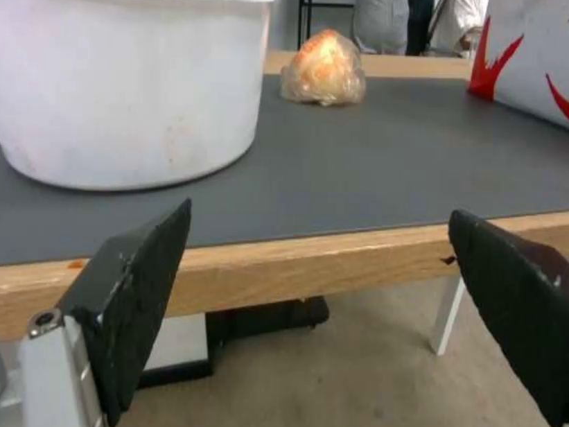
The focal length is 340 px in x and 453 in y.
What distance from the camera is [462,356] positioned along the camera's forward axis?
1173mm

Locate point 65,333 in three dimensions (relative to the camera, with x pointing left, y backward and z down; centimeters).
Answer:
(4.8, -7.4, 2.0)

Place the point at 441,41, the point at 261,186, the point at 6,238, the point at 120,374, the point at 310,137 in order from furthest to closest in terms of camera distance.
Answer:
the point at 441,41
the point at 310,137
the point at 261,186
the point at 6,238
the point at 120,374

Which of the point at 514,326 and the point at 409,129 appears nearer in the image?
the point at 514,326

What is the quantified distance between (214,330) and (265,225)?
0.993 m

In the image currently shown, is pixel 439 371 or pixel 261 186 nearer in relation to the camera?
pixel 261 186

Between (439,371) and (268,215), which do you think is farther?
(439,371)

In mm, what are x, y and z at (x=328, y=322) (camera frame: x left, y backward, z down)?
(-171, -1267, 311)

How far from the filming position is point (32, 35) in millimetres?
180

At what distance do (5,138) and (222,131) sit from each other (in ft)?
0.470

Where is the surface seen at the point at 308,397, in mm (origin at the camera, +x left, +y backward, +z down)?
(-77, -1037, 431)

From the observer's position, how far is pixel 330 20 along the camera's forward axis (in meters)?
2.761

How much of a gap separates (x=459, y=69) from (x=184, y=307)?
2.441 ft

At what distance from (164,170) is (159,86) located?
4.6 cm

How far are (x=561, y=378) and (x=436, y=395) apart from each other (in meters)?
1.139

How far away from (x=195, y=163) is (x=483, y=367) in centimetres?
125.8

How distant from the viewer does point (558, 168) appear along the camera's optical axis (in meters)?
0.316

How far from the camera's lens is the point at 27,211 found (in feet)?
0.690

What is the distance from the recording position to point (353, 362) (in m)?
1.137

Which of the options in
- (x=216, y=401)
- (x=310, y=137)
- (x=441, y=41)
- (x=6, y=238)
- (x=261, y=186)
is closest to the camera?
(x=6, y=238)

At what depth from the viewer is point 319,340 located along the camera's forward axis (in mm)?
1203

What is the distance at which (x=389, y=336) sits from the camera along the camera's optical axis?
4.026 ft

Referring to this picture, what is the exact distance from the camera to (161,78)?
0.666 feet
